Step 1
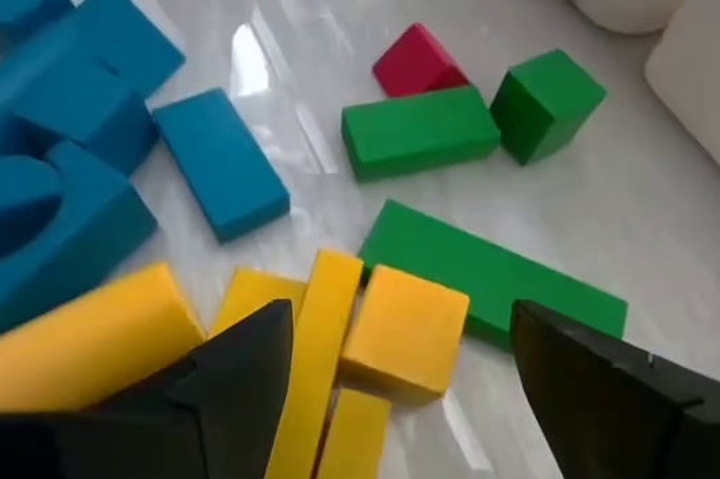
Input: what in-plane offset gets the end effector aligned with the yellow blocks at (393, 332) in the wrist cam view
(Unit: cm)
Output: 0.1 centimetres to the left; 1.0 centimetres down
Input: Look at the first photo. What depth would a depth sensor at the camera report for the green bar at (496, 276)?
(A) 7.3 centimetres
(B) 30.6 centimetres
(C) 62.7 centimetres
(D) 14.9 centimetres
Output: (D)
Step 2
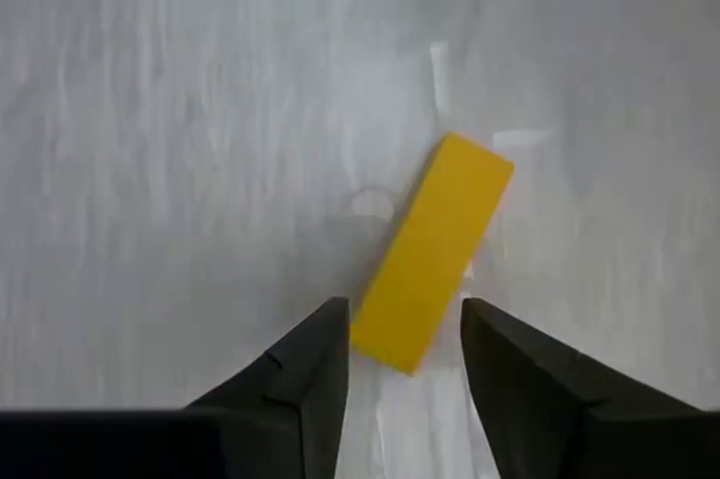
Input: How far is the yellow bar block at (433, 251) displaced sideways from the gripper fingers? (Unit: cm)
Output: 1.3 centimetres to the right
